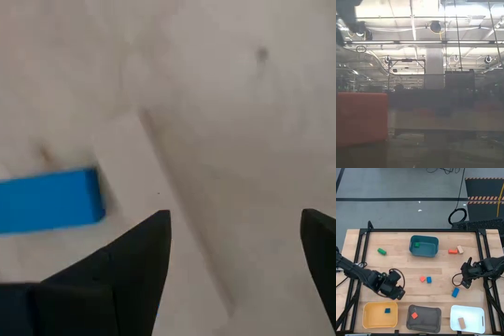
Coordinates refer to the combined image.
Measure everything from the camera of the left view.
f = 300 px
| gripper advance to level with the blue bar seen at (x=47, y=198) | 5 centimetres. |
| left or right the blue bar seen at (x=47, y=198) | Left. |
